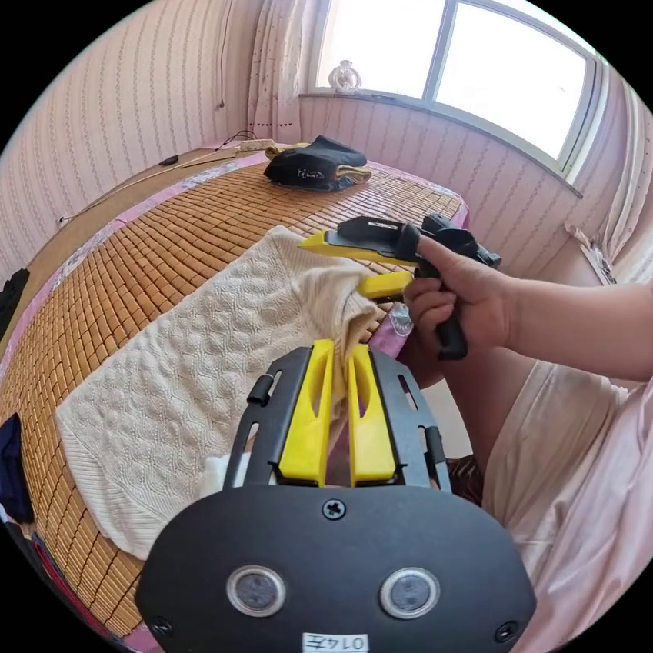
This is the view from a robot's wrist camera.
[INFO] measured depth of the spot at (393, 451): 6 centimetres
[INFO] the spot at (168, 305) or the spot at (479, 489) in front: The spot at (479, 489)
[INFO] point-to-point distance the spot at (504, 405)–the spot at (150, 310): 56 centimetres
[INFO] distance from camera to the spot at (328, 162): 53 centimetres
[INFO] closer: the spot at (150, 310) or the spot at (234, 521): The spot at (234, 521)
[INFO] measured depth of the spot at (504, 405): 20 centimetres
